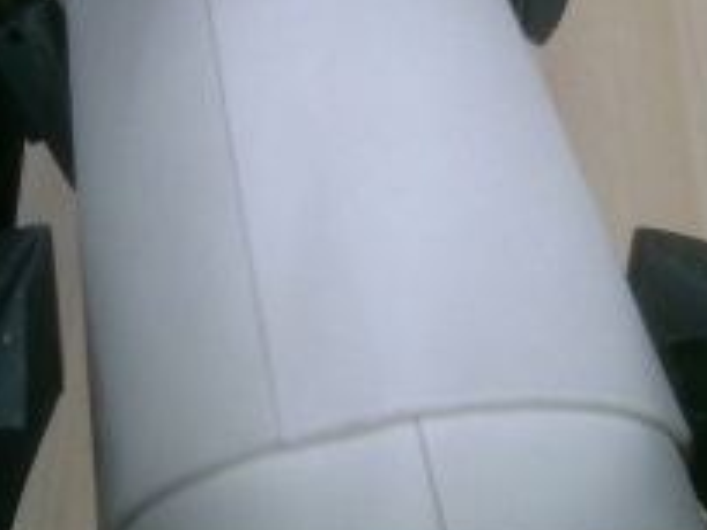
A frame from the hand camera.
how far away is the cup at [348, 178] from the camera in this shot
Answer:
~7 cm
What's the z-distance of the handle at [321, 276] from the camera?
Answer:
I can't spot any handle.
The spot at [12, 393] — depth?
Answer:
~7 cm
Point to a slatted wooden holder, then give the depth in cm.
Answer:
There isn't a slatted wooden holder in this view.
From where this photo was taken, how far away is the spot at [421, 268]?
Answer:
~7 cm
